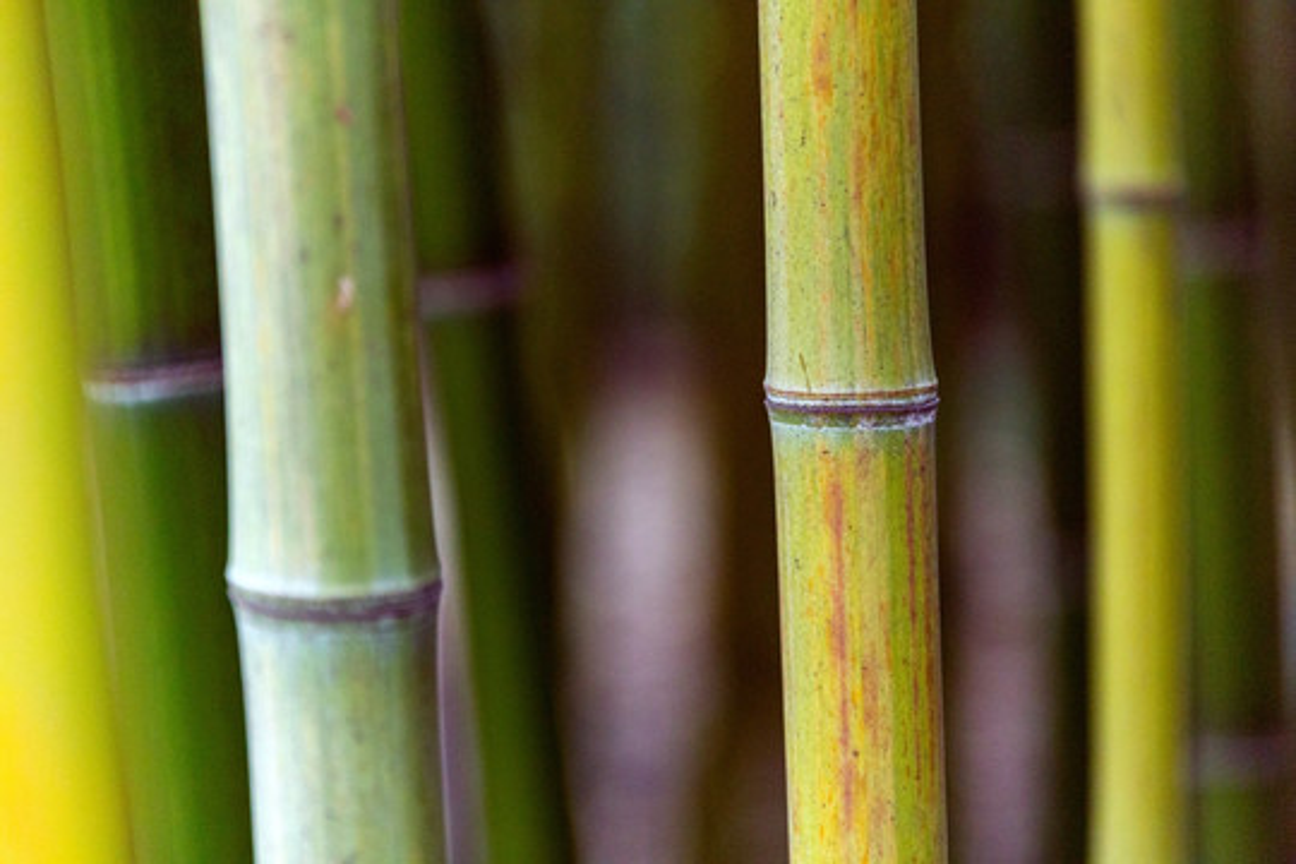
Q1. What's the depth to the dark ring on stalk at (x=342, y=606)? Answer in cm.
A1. 43.5 cm.

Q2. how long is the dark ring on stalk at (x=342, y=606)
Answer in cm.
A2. 4.0 cm.

